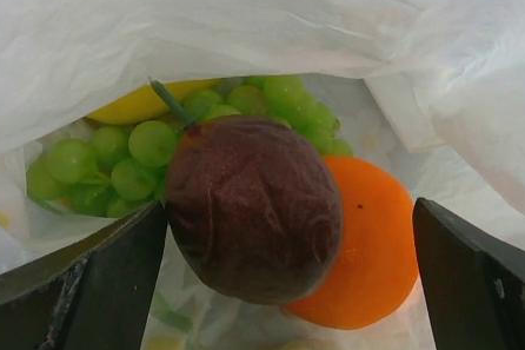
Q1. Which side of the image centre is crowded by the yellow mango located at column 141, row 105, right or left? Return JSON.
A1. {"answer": "left"}

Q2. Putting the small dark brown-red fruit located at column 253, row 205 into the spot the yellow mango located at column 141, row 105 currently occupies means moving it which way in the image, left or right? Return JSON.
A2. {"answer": "left"}

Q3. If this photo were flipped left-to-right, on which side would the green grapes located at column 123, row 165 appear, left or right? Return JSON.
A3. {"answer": "right"}

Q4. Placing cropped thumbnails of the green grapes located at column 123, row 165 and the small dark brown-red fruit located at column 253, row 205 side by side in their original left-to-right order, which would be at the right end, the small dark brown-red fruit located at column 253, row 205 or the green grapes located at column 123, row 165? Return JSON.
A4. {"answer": "the small dark brown-red fruit"}

